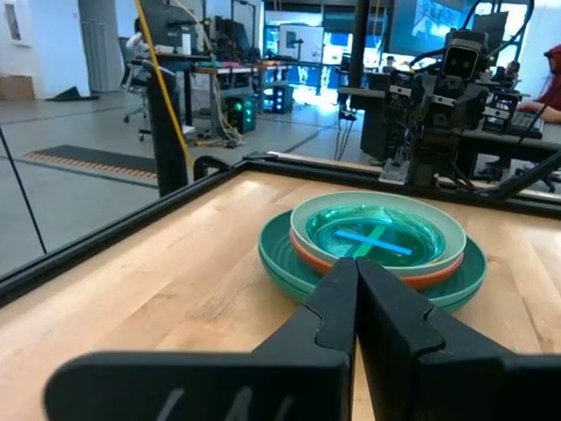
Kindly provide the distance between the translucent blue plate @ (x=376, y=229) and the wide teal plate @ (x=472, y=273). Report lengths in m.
They're about 0.126 meters apart.
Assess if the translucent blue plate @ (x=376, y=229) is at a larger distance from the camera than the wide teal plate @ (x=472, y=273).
Yes
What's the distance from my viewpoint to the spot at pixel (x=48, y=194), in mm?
Depth: 3082 millimeters.
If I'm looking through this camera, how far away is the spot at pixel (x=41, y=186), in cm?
That's 323.2 centimeters.
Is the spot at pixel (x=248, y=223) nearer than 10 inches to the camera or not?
No
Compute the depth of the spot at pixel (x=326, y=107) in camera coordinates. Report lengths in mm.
Close to 5699 millimeters.
